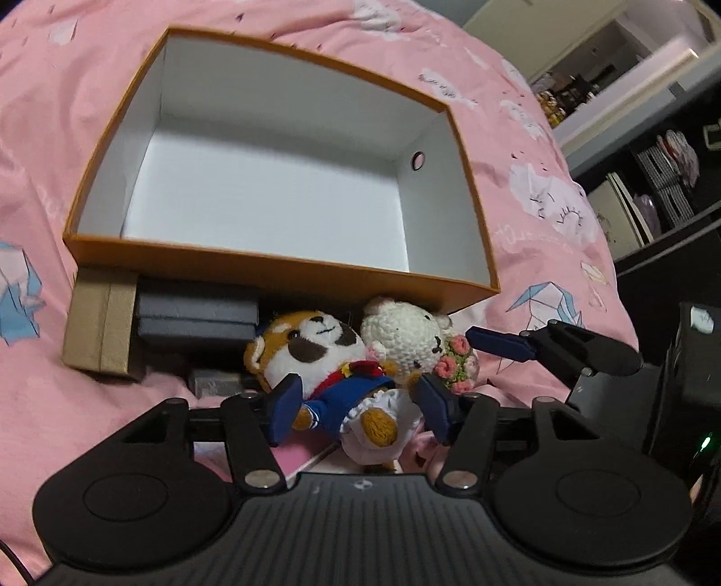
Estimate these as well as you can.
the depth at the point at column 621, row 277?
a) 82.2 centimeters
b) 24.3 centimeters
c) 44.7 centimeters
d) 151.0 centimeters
d

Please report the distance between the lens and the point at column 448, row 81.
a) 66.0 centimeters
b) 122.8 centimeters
a

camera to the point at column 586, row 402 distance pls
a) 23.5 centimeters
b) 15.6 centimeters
b

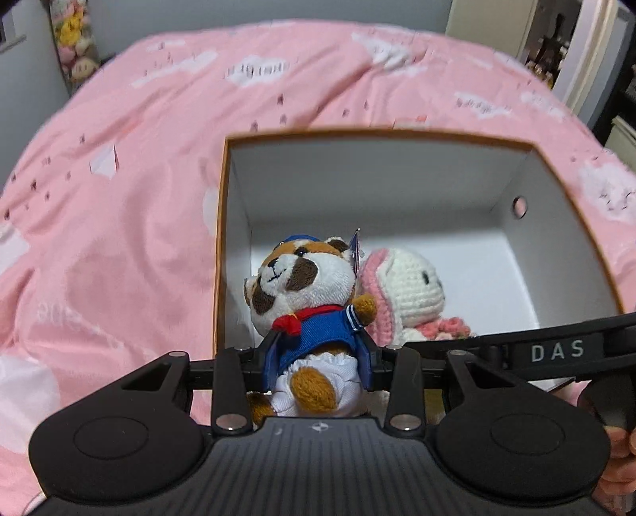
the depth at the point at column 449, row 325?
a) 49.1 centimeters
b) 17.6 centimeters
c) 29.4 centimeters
b

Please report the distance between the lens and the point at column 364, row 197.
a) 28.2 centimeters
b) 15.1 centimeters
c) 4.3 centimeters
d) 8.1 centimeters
a

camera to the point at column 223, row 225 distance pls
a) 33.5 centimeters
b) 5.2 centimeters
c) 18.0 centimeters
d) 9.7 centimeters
c

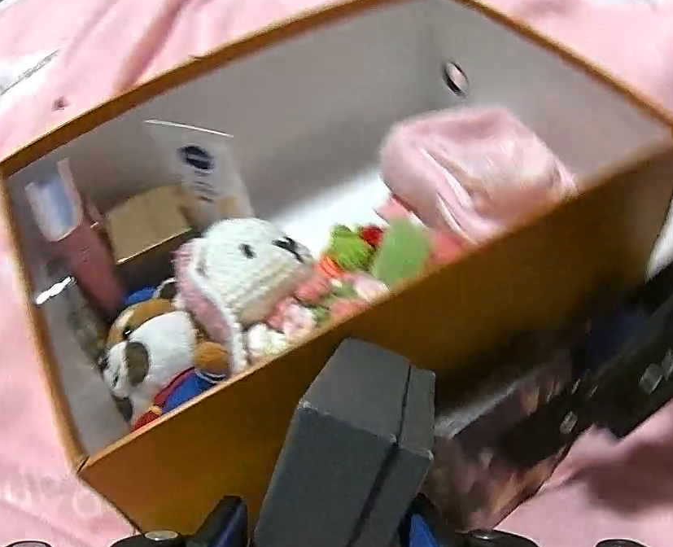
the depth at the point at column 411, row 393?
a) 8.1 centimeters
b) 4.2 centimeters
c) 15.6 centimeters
c

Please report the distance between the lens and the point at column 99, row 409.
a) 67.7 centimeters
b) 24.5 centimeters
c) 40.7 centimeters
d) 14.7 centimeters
b

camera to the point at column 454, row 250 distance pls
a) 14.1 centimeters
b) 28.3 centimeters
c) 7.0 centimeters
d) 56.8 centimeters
b

